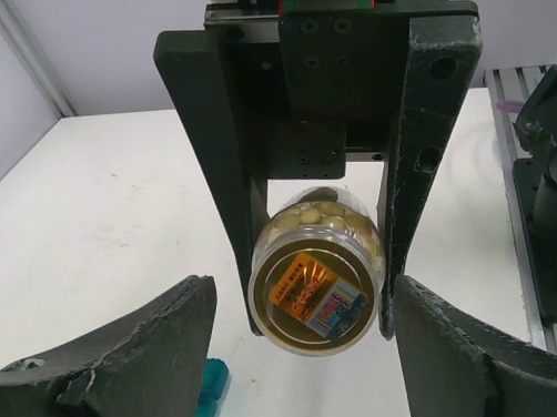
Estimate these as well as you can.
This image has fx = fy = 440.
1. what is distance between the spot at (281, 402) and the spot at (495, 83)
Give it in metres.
0.497
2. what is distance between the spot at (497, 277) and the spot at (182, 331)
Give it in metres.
0.333
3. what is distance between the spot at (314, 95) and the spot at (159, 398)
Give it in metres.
0.114
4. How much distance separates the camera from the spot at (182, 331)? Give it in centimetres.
11.4
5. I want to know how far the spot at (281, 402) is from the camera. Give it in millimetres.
330
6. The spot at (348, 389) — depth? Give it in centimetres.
32.5
